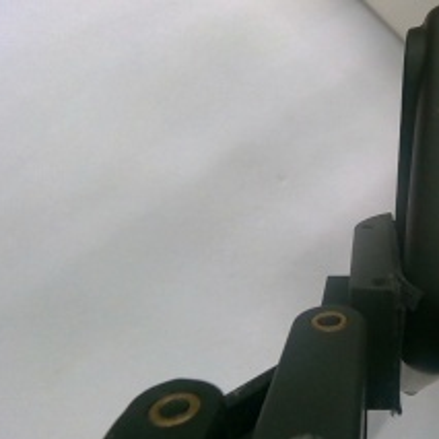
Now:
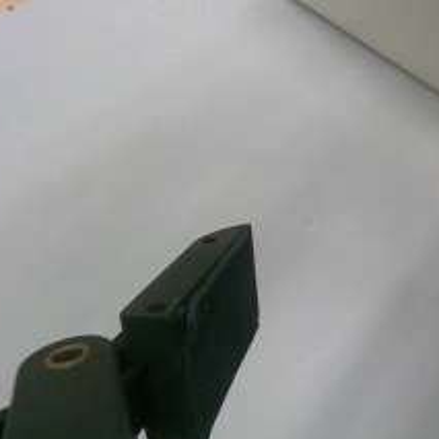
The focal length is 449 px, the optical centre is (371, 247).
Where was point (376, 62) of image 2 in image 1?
[372, 23]
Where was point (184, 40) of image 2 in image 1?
out of view
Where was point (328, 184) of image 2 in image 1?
[307, 143]
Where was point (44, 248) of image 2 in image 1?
[17, 167]
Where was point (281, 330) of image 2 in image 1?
[244, 279]
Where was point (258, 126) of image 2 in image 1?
[245, 72]
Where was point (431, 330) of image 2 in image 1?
hidden
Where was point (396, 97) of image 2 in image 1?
[387, 64]
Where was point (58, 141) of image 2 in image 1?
[36, 55]
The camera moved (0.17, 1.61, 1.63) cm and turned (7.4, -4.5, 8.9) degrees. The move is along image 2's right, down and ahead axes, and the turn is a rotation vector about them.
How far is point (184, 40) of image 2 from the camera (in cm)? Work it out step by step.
Same point in image 1: out of view, so can't triangulate
Depth by eye ≈ 31.8 cm
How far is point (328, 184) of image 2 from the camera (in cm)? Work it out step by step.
Same point in image 1: (307, 143)
Lens distortion: small
With the camera's turn undone = (307, 143) rotated by (-7.4, 4.5, -8.9) degrees = (333, 211)
Shift in y = 211 − 184 = 27 px
Pixels from centre = 211 − 247 = -36 px
Depth = (focal length × move down − pixels from centre × move ahead) / shift = (449 × 1.61 − (-36) × 1.63) / 27 = (722.89 − (-58.68)) / 27 = 781.57 / 27 = 28.9 cm
